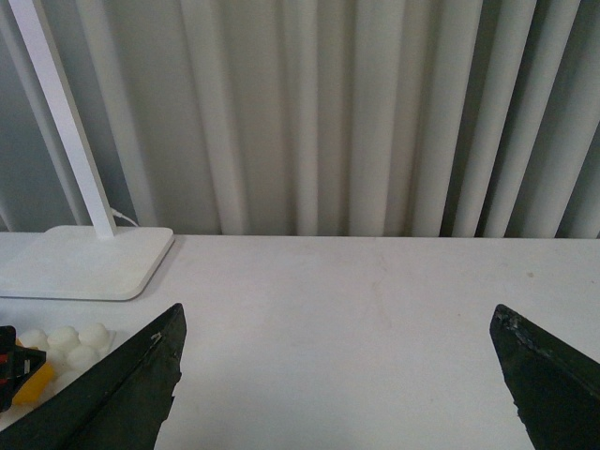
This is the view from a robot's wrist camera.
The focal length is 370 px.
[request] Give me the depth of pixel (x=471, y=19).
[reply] 456 mm
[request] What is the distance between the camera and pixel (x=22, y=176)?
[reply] 648 mm
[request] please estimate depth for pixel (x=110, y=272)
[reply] 507 mm
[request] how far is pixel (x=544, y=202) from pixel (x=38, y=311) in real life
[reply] 737 mm
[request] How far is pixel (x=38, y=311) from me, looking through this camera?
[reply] 465 mm
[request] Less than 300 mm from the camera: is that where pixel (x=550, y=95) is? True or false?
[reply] false
